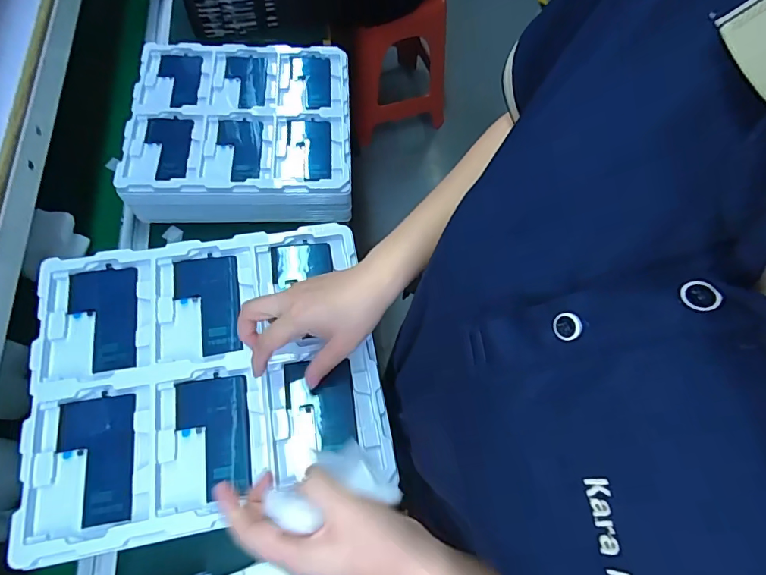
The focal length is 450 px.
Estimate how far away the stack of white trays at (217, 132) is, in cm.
71.5
